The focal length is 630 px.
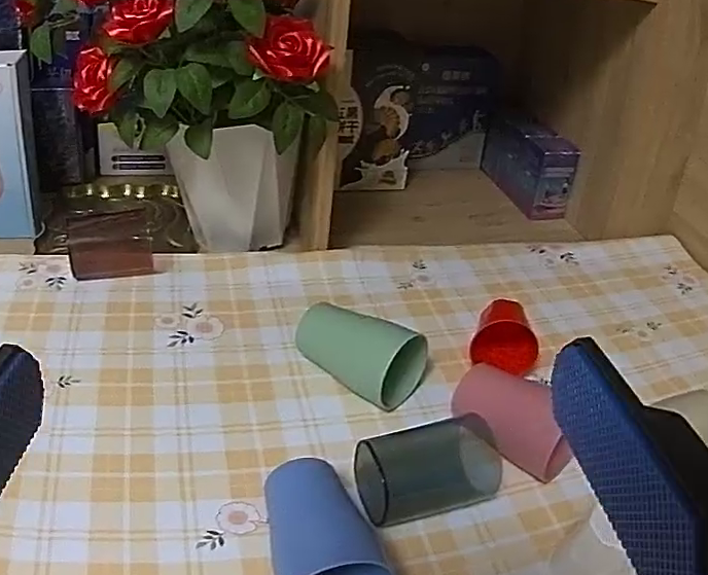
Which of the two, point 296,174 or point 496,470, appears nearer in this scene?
point 496,470

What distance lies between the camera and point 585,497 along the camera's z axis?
1.567 feet

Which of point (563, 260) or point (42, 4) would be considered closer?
point (42, 4)

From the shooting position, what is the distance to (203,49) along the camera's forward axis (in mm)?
545

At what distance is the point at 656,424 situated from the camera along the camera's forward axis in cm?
8.8

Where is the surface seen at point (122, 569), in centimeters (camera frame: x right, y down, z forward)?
(-14.8, 19.8, 38.1)

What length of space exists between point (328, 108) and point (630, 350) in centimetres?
41.7

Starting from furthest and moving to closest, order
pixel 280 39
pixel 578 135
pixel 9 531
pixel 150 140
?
pixel 578 135 → pixel 150 140 → pixel 280 39 → pixel 9 531

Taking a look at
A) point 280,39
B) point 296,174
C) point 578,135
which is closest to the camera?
point 280,39

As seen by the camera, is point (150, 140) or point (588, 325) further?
point (588, 325)

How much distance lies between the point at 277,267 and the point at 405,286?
0.147 metres

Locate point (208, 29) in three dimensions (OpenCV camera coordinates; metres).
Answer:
(-0.138, -0.243, 0.554)

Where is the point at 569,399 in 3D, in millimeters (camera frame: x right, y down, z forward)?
(40, 22, 112)

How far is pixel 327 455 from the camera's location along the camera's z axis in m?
0.500

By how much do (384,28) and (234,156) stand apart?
17.18 inches

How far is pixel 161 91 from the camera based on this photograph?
0.526 metres

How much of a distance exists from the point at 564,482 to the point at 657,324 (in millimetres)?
292

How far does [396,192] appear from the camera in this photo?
964 millimetres

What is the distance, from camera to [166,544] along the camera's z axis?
0.406 m

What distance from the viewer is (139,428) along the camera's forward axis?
49.2 centimetres

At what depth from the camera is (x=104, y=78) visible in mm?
560

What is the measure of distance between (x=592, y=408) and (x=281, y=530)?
320mm

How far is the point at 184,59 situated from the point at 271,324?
27.2 centimetres
